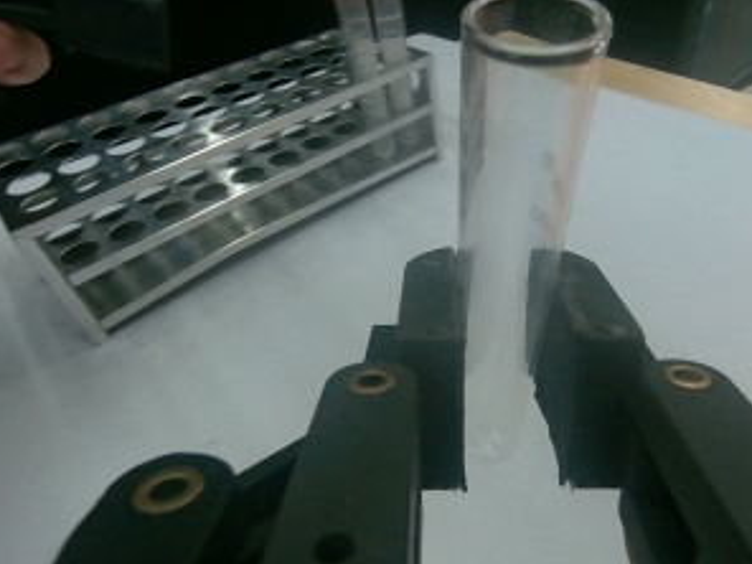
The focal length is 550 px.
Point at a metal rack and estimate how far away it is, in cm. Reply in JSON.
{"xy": [138, 158], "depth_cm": 27.6}
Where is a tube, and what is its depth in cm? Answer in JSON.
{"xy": [506, 67], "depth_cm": 5.9}
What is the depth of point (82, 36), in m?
0.19
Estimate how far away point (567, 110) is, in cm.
6.2
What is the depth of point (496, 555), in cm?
19.1
